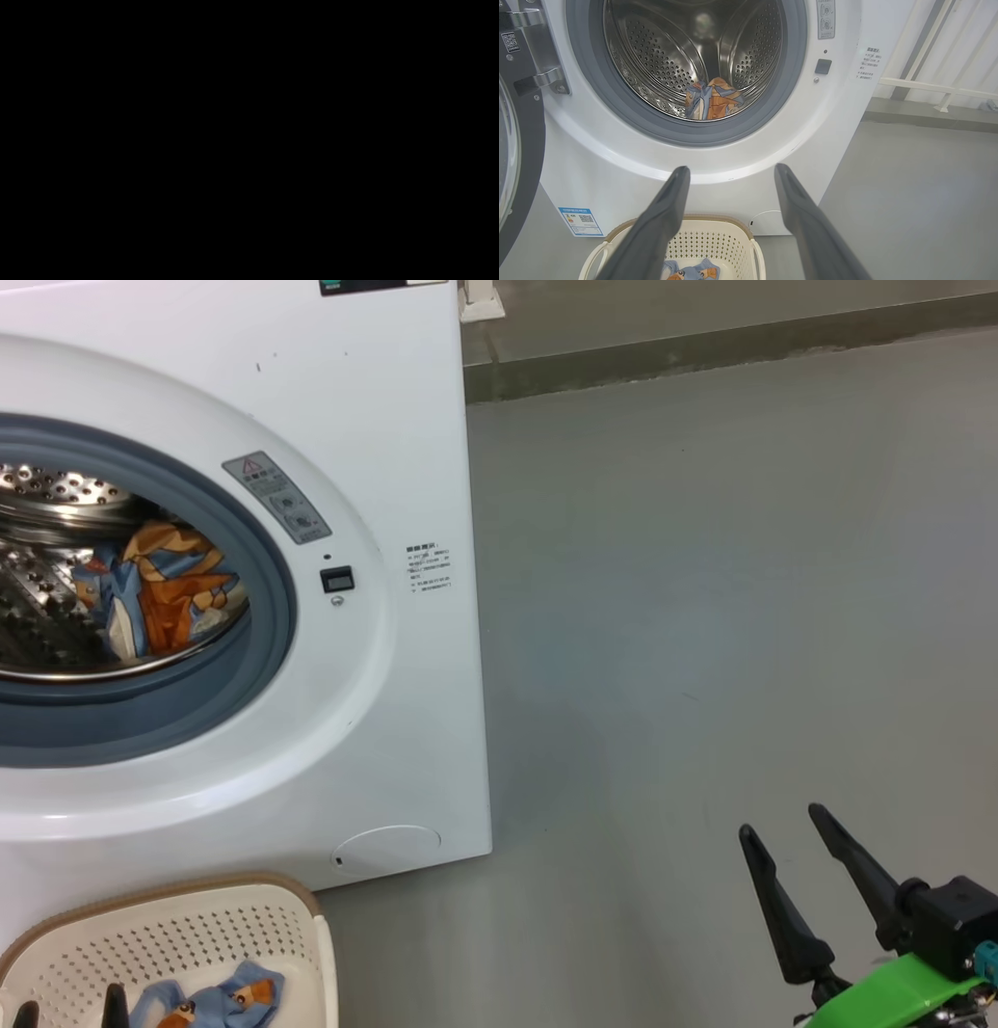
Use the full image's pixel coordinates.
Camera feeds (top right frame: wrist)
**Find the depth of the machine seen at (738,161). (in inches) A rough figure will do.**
About 17 inches.

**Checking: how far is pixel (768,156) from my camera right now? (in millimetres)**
It's about 417 millimetres away.

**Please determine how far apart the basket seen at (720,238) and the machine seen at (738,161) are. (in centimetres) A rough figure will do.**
Close to 19 centimetres.

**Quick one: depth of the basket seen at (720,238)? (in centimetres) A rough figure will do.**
That's 48 centimetres.

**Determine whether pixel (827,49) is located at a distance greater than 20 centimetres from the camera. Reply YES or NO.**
YES

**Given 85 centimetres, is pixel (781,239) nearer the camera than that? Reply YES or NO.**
YES

